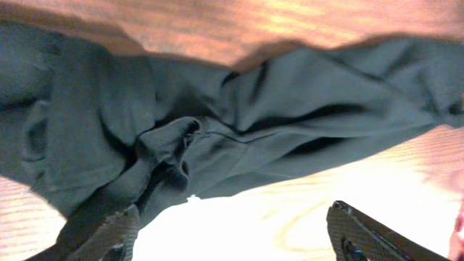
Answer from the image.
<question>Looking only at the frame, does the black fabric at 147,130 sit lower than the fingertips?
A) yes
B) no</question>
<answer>B)</answer>
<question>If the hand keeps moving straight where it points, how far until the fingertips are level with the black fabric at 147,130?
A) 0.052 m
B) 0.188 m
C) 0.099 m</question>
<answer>C)</answer>
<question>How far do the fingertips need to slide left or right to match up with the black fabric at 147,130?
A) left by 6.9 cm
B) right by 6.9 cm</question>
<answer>A)</answer>
